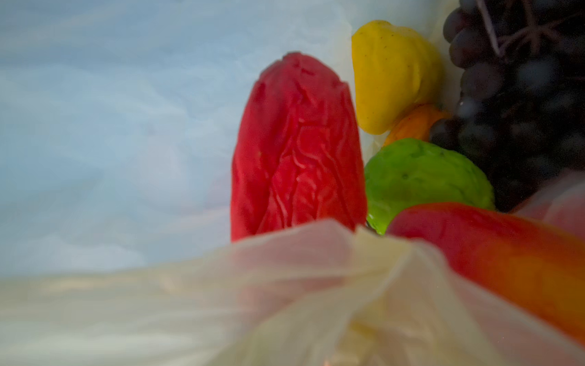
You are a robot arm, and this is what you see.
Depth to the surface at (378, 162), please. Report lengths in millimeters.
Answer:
Approximately 142mm.
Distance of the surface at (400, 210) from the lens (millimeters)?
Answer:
About 127mm from the camera.
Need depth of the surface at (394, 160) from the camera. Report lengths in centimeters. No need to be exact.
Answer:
Looks like 13cm.
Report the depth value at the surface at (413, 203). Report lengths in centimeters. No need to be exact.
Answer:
12cm.
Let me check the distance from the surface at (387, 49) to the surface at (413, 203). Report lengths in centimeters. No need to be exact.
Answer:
Best guess: 10cm.
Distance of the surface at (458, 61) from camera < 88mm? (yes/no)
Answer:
No
